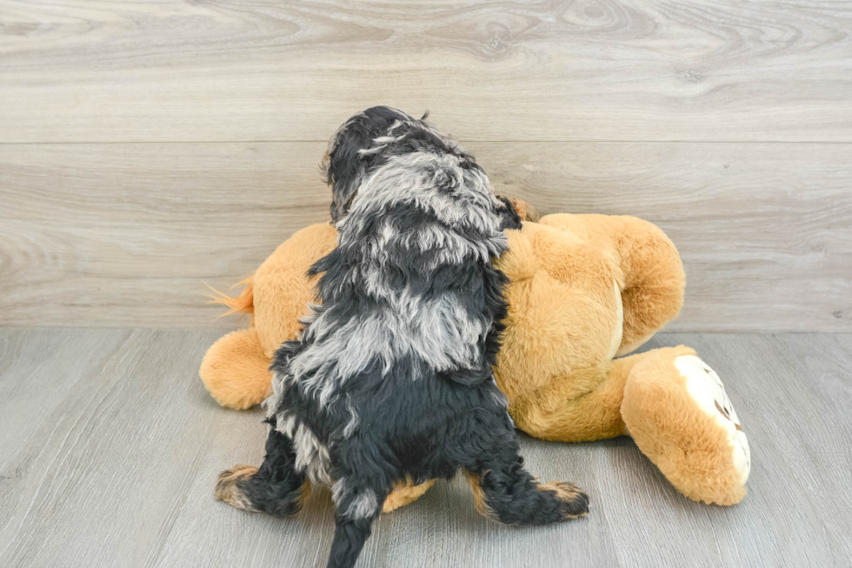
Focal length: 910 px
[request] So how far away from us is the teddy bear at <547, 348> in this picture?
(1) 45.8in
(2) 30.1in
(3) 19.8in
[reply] (2)
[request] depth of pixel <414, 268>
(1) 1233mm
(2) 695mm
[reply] (2)
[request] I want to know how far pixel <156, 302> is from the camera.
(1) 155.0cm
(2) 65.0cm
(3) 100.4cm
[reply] (3)
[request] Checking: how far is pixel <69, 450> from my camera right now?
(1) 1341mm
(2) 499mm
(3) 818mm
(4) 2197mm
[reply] (3)
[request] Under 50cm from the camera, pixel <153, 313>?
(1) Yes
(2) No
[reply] (2)
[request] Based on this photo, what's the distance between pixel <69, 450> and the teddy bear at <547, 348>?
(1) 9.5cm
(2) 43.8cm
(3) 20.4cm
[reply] (2)
